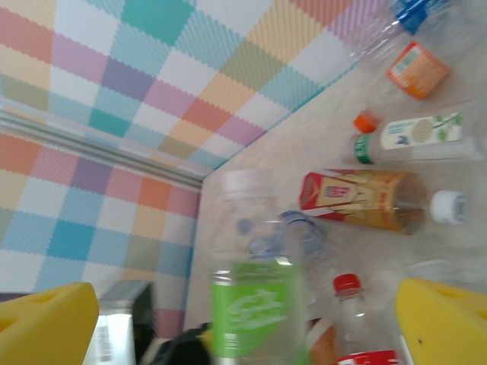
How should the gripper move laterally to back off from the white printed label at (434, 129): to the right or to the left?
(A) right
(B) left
(B)
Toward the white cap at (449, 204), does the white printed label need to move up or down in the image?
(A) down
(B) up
(A)
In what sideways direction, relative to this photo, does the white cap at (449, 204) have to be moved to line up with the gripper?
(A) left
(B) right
(A)
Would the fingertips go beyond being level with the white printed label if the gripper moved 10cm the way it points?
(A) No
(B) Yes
(A)
